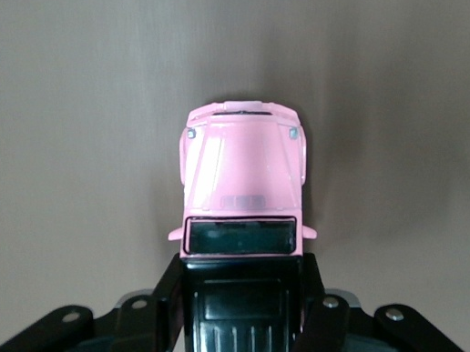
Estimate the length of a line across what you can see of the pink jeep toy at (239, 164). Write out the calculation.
Physical span ≈ 6.1 cm
Edges: (238, 102), (242, 255)
Span in pixels = sqrt((242 - 238)^2 + (255 - 102)^2) = 153 px
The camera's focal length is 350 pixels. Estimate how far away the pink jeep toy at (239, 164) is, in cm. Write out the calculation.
Distance = focal length * physical span / span in pixels = 350 * 6.1 / 153 = 14.0 cm
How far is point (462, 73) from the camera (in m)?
0.16
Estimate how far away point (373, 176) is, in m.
0.17
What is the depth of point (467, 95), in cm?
16.4
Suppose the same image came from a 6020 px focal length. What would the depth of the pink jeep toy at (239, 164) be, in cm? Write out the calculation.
Distance = focal length * physical span / span in pixels = 6020 * 6.1 / 153 = 240.0 cm
